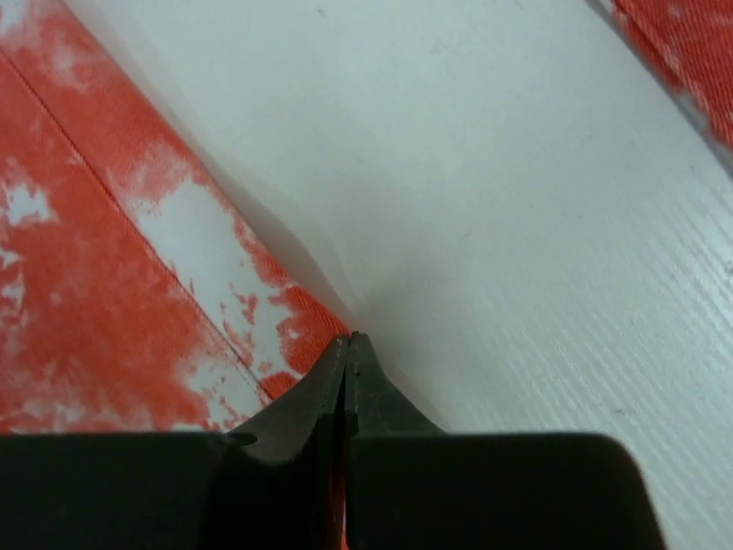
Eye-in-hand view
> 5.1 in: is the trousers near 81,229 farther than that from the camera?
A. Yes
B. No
A
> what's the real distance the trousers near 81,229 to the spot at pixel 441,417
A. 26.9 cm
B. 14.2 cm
B
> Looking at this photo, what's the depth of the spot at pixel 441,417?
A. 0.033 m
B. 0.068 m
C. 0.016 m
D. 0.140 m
D
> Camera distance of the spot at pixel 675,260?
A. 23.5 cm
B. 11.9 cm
B
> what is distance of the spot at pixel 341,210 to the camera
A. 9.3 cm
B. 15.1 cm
B
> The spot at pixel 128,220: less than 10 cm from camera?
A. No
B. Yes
A
